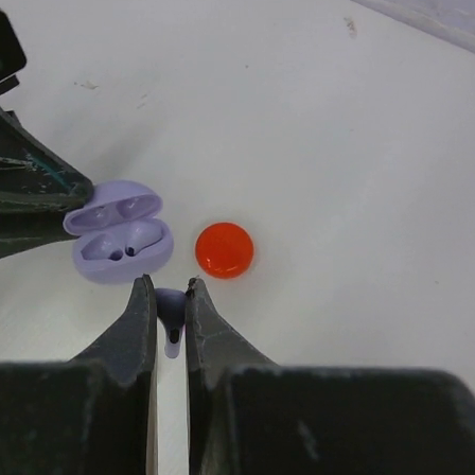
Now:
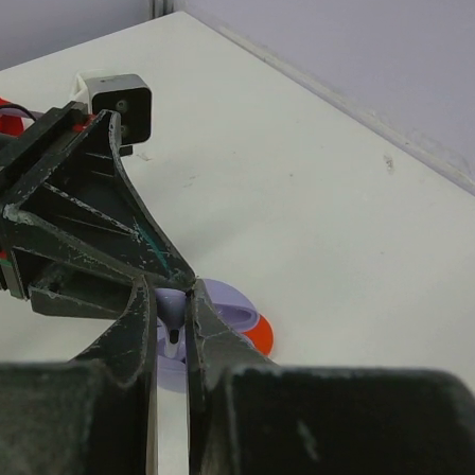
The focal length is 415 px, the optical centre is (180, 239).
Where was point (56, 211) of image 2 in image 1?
moved
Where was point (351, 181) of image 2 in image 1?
[312, 57]
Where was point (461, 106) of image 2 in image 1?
out of view
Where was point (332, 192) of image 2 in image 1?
[293, 75]
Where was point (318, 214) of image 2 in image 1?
[282, 104]
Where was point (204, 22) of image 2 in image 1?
out of view
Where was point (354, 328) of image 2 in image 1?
[333, 214]
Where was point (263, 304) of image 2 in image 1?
[240, 212]
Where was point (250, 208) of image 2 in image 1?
[210, 114]
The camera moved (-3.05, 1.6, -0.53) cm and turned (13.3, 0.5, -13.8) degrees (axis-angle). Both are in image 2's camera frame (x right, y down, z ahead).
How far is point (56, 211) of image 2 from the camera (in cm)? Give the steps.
In image 1: it moved, so can't triangulate
Estimated depth: about 18.3 cm
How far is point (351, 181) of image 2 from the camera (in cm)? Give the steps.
In image 1: (312, 57)
Lens distortion: small
With the camera's turn undone = (312, 57) rotated by (-13.3, -0.5, 13.8) degrees = (326, 195)
Disparity in x = 326 - 351 = -25 px
Pixels from centre = 326 - 180 = 146 px
Depth = (focal length * move right - pixels from centre * move ahead) / disparity = (415 * (-3.05) - 146 * (-0.53)) / (-25) = (-1265.75 - (-77.38)) / (-25) = -1188.37 / (-25) = 47.5 cm
